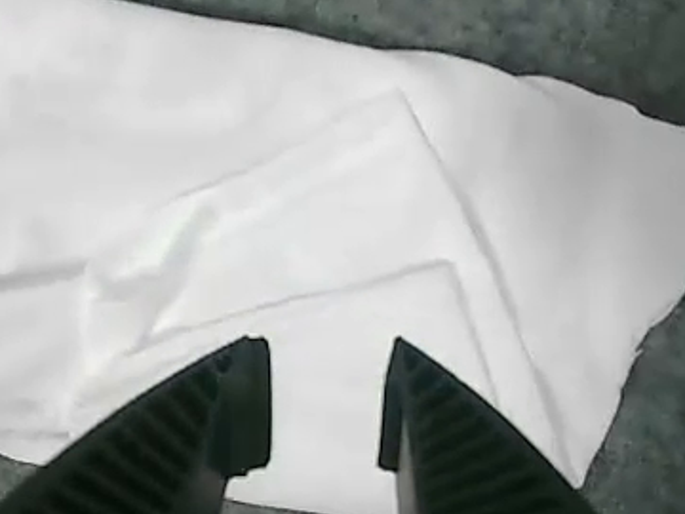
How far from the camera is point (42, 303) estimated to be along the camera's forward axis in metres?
0.254

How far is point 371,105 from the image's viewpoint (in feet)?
0.812

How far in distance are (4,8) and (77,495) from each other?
0.192m

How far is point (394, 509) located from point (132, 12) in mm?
165

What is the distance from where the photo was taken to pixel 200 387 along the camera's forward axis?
11.9 centimetres

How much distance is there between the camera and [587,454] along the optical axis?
0.846 ft

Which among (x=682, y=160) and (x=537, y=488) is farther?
(x=682, y=160)

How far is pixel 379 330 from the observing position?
25.4 centimetres

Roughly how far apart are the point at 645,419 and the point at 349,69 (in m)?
0.135

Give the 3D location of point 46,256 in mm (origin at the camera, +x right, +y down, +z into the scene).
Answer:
(-87, 0, 253)

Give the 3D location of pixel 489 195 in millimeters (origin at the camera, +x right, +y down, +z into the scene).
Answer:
(43, -18, 250)

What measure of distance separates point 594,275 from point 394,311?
0.059 meters

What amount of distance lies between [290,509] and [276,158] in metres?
0.105

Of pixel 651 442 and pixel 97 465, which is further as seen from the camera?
pixel 651 442

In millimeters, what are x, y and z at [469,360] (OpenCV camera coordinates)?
(37, 31, 255)

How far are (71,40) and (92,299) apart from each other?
2.99 inches

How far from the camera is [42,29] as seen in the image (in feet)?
0.806

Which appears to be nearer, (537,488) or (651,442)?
(537,488)

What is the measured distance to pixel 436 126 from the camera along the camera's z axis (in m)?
0.248

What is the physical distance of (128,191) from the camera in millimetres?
250

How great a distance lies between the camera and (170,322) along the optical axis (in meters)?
0.254
